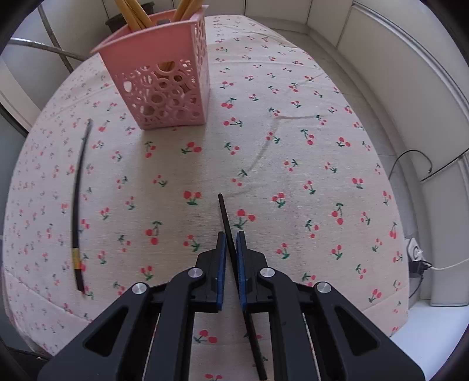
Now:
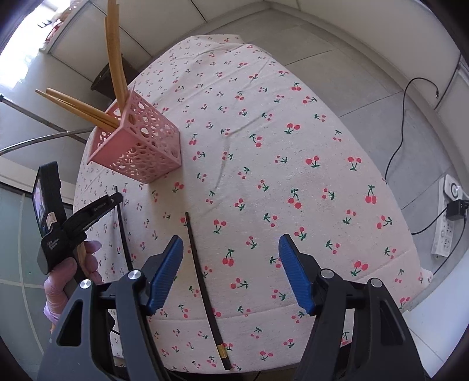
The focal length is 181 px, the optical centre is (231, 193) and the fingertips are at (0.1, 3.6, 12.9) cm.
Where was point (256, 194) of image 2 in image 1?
[301, 194]
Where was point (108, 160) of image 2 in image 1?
[122, 65]
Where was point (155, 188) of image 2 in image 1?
[153, 139]
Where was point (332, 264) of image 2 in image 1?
[356, 288]
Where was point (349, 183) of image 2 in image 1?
[381, 214]
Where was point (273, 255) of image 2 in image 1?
[307, 272]
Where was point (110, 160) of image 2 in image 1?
[125, 66]
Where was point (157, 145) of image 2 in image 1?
[200, 81]
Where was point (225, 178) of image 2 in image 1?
[265, 161]
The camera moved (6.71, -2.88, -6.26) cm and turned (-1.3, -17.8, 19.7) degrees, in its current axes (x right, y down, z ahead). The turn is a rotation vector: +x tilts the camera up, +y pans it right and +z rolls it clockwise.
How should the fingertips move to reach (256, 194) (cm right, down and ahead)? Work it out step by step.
Same point in image 1: (301, 194)
Lens distortion: small
With the camera's turn undone = (301, 194) rotated by (1.3, 17.8, -19.7) degrees = (371, 150)
Parallax in x = 371 - 256 = 115 px
Pixels from centre = 371 - 231 = 140 px
Depth = (focal length * move right - pixels from centre * move ahead) / parallax = (181 * 6.71 - 140 * (-6.26)) / 115 = (1214.51 - (-876.4)) / 115 = 2090.91 / 115 = 18.2 cm
Right of the camera = (x - centre x) * depth / focal length = (256 - 231) * 18.2 / 181 = 2.5 cm
Down from the camera = (y - centre y) * depth / focal length = (194 - 193) * 18.2 / 181 = 0.1 cm
From the fingertips = (right, down, depth) - fingertips = (2.5, 0.1, 18.2) - (0.1, 3.6, 12.9) = (2.4, -3.5, 5.3) cm
Between the fingers? no
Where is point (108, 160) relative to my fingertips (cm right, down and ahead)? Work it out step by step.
Same point in image 1: (122, 65)
Lens distortion: too large to triangulate
Estimated depth ~ 16.9 cm
Right of the camera ~ -13.9 cm
Down from the camera ~ -3.8 cm
From the fingertips = (right, down, depth) - fingertips = (-13.9, -3.8, 16.9) - (0.1, 3.6, 12.9) = (-14.0, -7.4, 4.0) cm
Between the fingers? no
